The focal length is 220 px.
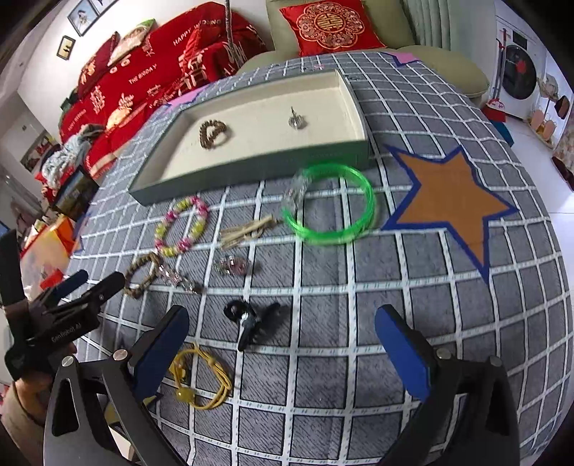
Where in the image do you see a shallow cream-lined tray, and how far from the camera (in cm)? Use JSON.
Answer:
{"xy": [250, 168], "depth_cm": 19.7}

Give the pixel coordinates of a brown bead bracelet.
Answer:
(212, 133)

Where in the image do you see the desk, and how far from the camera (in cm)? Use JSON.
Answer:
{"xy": [395, 287], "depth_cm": 13.5}

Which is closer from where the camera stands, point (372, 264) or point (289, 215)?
point (372, 264)

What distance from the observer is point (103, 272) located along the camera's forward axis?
0.769ft

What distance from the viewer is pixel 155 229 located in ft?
0.762

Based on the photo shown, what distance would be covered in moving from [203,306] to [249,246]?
0.063m

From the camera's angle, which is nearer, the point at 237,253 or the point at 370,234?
the point at 370,234

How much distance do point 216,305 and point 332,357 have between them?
0.097 meters

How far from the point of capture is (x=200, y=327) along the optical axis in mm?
161

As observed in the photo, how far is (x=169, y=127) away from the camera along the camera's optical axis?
305 mm

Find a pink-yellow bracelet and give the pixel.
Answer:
[180,227]

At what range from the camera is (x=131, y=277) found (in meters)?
0.210

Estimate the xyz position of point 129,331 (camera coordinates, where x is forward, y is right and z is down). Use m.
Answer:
(0.178, -0.159, 0.090)

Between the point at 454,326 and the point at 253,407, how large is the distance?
0.150 metres

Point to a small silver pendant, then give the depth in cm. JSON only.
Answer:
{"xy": [297, 120], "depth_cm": 23.9}

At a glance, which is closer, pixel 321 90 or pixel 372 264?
pixel 372 264

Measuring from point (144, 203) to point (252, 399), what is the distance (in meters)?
0.268

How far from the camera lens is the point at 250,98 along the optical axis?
12.23 inches

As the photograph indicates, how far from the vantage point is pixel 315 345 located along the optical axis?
0.133 meters

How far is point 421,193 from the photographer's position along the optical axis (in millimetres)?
160

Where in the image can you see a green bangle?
(331, 210)

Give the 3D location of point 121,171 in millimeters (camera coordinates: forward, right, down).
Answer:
(365, -343, -158)
